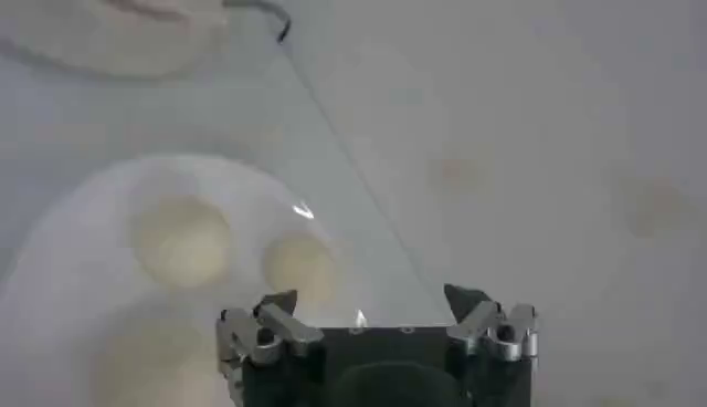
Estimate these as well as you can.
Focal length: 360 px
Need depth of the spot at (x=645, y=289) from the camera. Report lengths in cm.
43.9 cm
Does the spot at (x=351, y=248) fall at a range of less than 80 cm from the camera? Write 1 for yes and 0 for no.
1
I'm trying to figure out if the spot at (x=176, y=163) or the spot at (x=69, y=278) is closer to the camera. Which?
The spot at (x=69, y=278)
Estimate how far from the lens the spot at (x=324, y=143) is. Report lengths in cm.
58.8 cm
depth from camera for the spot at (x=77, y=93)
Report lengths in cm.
33.7 cm
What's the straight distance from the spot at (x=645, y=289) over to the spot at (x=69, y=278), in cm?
59.4 cm
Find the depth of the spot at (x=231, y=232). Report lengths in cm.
37.1 cm
